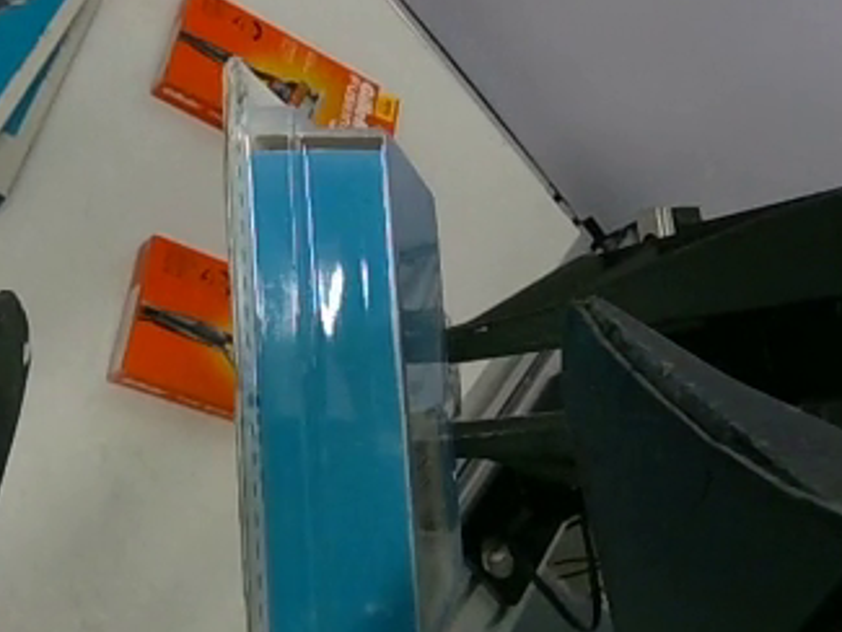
Query: How much does the wrist need to advance for the fingertips to be even with the blue razor pack @ column 332, row 237? No need to be exact.
Result: around 10 millimetres
Query: Relative to the gripper, how far over to the left or right is the blue razor pack @ column 332, row 237? No need to be exact.
Result: 5 millimetres to the right
